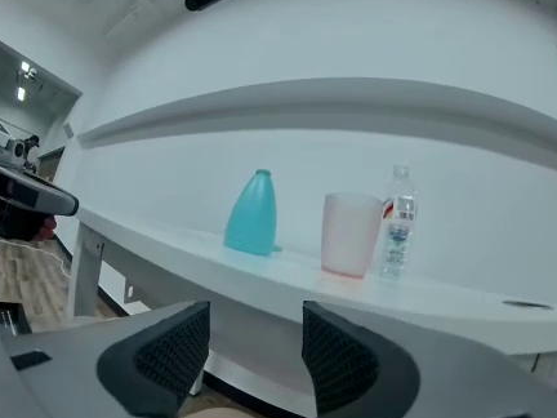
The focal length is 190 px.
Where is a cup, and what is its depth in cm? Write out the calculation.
Pixel: (352, 216)
Edges: (322, 231), (377, 238)
Span in the image = √((377 − 322)² + (238 − 231)²) = 55 px
True span ≈ 6.8 cm
Distance from the camera = focal length × true span / span in the image = 190 × 6.8 / 55 = 23.5 cm
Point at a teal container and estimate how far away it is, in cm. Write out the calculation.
Pixel: (252, 225)
Edges: (235, 206), (276, 215)
Span in the image = √((276 − 235)² + (215 − 206)²) = 42 px
True span ≈ 6.8 cm
Distance from the camera = focal length × true span / span in the image = 190 × 6.8 / 42 = 30.8 cm
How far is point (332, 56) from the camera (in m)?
0.727
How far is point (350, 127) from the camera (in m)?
0.787
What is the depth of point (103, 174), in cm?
162.8
